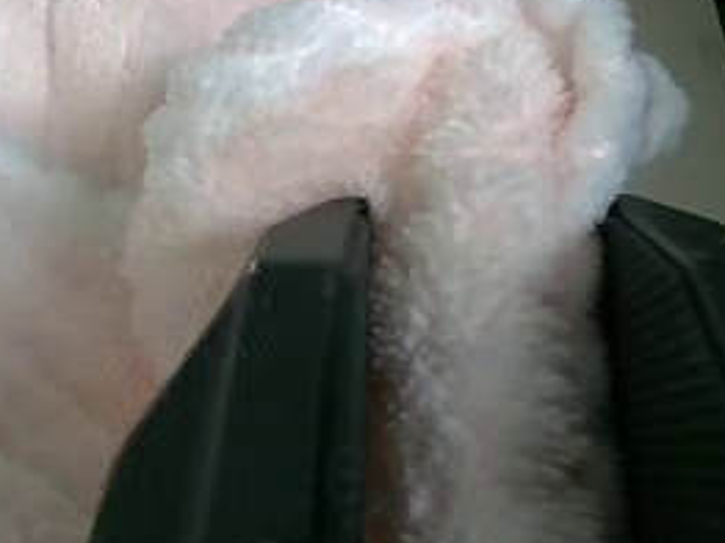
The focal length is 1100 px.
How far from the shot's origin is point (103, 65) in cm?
12.9

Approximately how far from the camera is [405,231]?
0.091 meters

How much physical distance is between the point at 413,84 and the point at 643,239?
2.8cm

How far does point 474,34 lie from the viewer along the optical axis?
100mm

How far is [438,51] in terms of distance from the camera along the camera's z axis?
100 mm

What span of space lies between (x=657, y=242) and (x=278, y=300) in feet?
0.094

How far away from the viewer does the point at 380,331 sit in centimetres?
8.9

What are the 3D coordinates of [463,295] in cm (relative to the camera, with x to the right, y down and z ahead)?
(0.8, 0.2, 8.7)

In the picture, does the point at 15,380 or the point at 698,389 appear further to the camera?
the point at 15,380

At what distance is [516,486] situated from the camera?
84mm

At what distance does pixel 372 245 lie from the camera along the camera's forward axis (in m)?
0.093

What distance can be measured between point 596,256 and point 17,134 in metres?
0.068

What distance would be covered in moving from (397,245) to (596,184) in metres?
0.017

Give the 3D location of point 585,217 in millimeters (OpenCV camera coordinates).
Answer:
(18, -5, 90)

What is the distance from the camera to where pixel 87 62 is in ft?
0.424

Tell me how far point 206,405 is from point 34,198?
57 millimetres

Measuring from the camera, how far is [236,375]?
7.1cm

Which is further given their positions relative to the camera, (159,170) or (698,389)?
(159,170)

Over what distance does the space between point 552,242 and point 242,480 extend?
35 millimetres

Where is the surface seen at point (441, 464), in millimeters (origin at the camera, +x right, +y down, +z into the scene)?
(6, 14, 85)

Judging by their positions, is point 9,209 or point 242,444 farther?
point 9,209
